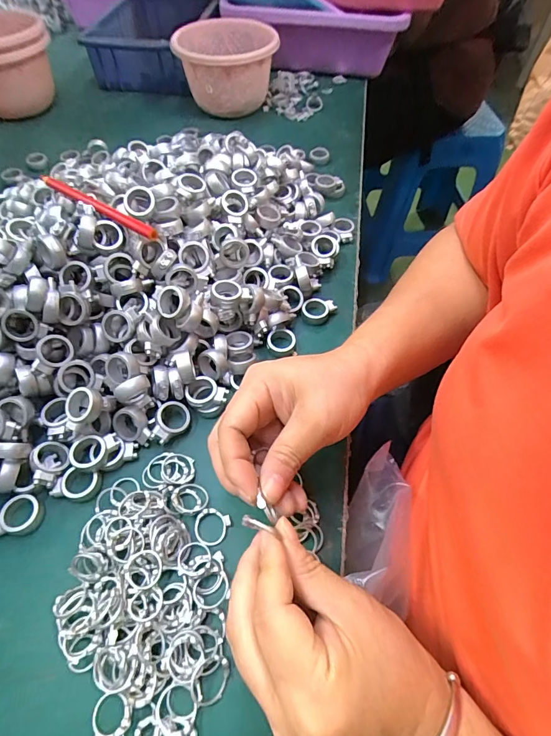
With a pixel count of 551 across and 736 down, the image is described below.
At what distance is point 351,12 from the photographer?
0.543 m

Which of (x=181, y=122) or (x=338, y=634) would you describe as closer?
(x=338, y=634)

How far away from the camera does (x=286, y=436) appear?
23.4 cm

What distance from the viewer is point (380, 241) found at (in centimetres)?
117.9

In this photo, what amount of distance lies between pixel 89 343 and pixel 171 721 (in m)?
0.256

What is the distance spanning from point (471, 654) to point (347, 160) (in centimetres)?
52.1

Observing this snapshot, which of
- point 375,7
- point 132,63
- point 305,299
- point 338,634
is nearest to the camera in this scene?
point 338,634

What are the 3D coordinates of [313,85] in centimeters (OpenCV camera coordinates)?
(5.6, -42.3, 60.2)

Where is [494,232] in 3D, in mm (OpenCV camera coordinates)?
(137, -84, 250)

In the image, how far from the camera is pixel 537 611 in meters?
0.168

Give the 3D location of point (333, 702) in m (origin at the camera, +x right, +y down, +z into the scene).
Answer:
(0.022, 0.130, 0.156)

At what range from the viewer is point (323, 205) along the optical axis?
0.459 meters

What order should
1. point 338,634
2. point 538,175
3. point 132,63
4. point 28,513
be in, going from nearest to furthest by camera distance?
point 338,634 → point 538,175 → point 28,513 → point 132,63

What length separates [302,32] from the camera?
1.808 ft

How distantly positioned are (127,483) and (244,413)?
0.130 metres

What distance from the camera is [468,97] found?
0.873 meters

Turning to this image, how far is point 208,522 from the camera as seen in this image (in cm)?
28.0

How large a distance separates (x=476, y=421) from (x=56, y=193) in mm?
396

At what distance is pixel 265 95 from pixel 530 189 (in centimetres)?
48.1

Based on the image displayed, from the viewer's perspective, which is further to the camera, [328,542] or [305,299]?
[305,299]

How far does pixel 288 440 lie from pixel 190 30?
1.881ft

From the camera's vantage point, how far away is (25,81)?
0.612 meters

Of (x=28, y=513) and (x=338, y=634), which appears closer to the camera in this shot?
(x=338, y=634)
